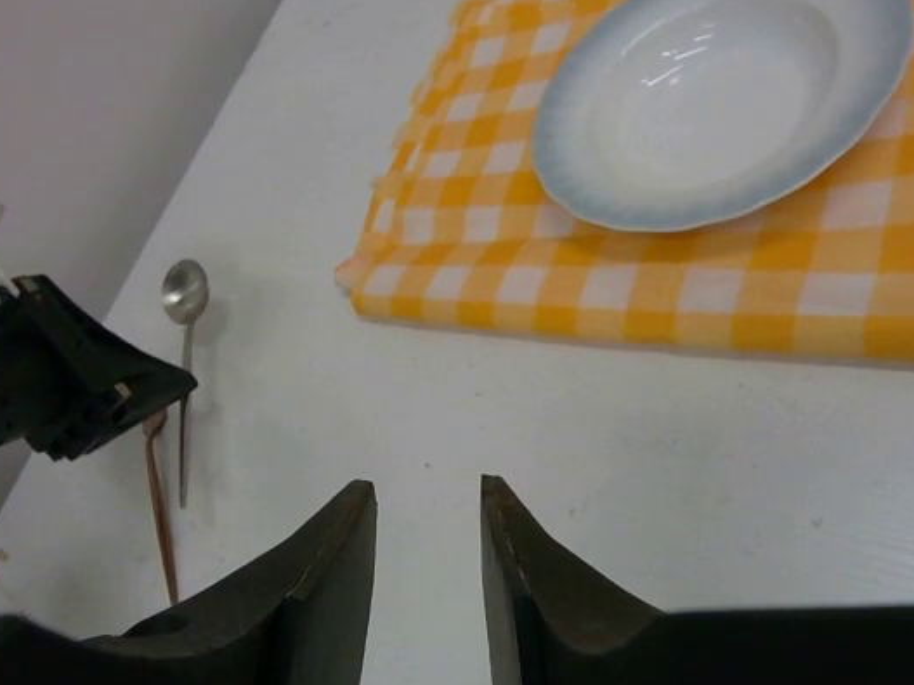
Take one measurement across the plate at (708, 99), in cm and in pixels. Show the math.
Real size: about 17.3 cm
Opposite edges: (540, 107), (880, 107)
Size in the image = 880 - 540 = 340 px
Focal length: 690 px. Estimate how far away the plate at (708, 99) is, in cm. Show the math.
Depth = focal length * real size / size in the image = 690 * 17.3 / 340 = 35.1 cm
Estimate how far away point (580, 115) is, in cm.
38.2
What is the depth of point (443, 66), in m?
0.519
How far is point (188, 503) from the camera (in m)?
0.488
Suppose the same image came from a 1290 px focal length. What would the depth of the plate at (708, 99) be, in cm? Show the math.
Depth = focal length * real size / size in the image = 1290 * 17.3 / 340 = 65.6 cm
